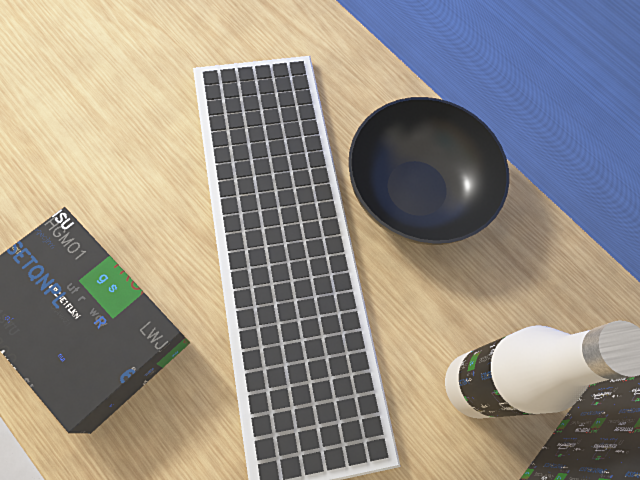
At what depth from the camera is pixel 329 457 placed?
461mm

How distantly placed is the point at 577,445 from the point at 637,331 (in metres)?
0.191

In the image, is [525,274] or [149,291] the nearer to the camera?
[149,291]

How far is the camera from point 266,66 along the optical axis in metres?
0.591

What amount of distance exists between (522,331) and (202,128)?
369 millimetres

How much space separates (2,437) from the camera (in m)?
1.177

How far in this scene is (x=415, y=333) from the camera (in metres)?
0.521

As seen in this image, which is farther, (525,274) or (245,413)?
(525,274)

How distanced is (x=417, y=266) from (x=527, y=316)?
0.118 metres

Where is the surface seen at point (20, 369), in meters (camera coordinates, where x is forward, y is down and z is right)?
(0.429, 0.103, -0.238)

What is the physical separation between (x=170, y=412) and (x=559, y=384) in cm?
32.2

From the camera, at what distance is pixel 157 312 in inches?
17.82

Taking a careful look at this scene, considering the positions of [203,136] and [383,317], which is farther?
[203,136]

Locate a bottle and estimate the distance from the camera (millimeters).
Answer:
[540,369], 348 millimeters

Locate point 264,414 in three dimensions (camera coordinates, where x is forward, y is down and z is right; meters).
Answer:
(0.472, 0.152, -0.048)

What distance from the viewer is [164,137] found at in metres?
0.571

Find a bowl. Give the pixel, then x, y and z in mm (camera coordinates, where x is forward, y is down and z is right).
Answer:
(428, 170), at (578, -74, 116)

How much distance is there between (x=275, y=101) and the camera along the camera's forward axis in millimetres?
577

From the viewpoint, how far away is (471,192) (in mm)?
562
